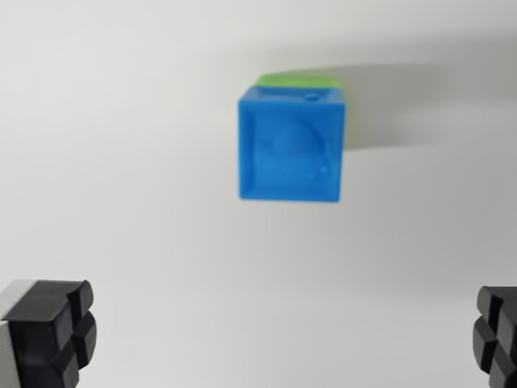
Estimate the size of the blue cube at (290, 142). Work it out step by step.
Real size ≈ 5.2 cm
Endpoints: (239, 141), (341, 144)
Size in pixels = √((341 - 239)² + (144 - 141)²) = 102 px
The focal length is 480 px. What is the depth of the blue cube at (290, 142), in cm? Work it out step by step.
Depth = focal length · real size / size in pixels = 480 · 5.2 / 102 = 24.5 cm
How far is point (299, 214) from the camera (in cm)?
36.4
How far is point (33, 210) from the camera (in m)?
0.366
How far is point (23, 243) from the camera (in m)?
0.374
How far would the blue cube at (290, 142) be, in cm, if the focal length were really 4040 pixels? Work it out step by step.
Depth = focal length · real size / size in pixels = 4040 · 5.2 / 102 = 206.0 cm
